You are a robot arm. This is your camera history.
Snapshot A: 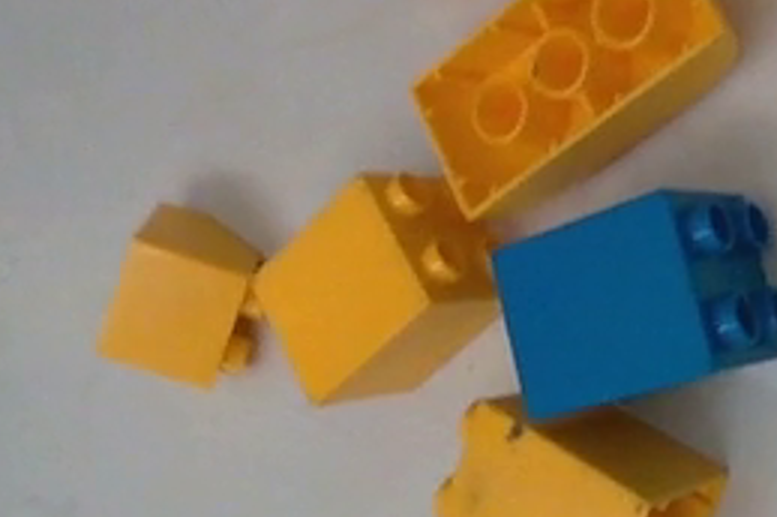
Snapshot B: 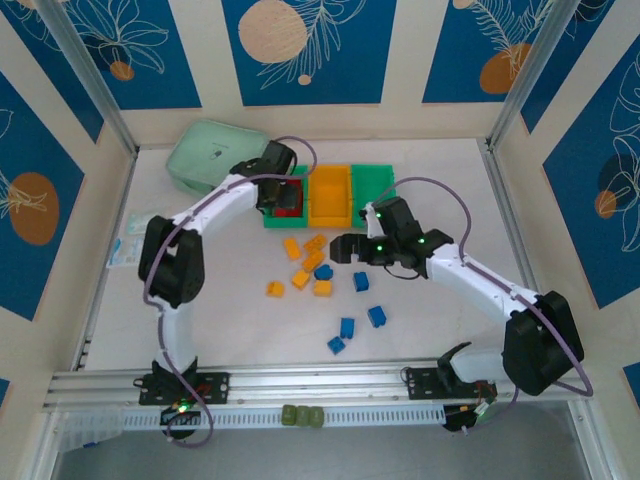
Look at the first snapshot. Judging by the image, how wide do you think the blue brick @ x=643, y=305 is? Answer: 3.2 cm
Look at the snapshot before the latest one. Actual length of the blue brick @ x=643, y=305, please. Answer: 5.0 cm
